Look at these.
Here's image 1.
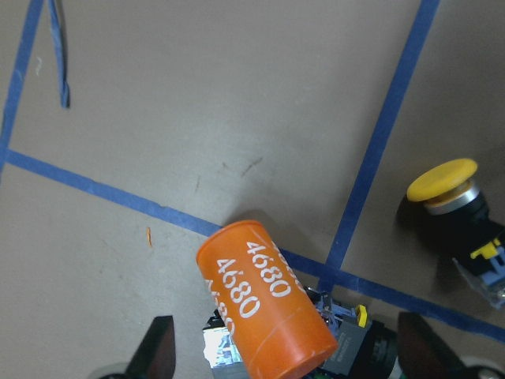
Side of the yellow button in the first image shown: right.
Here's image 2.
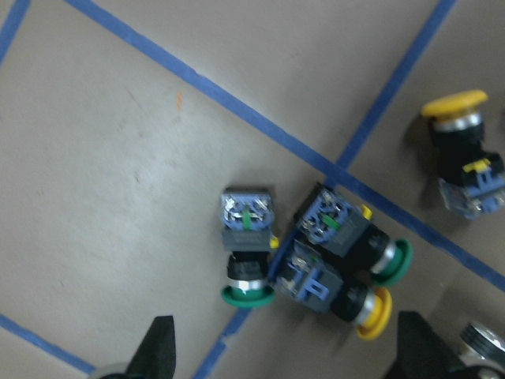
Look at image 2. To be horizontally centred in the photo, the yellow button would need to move left.
